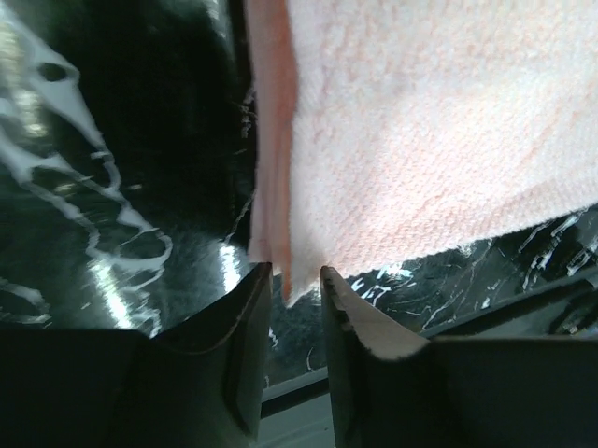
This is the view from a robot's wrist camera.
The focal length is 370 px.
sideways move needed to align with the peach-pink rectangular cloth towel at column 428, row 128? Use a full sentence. The lateral offset of the peach-pink rectangular cloth towel at column 428, row 128 from the gripper fingertips is 5.0 cm to the right.
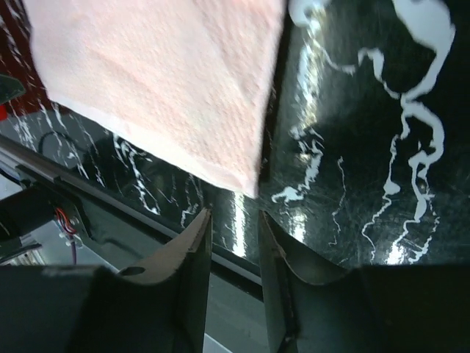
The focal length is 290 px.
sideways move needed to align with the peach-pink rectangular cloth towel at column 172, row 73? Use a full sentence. The lateral offset of the peach-pink rectangular cloth towel at column 172, row 73 from the gripper fingertips is 4.0 cm to the left.
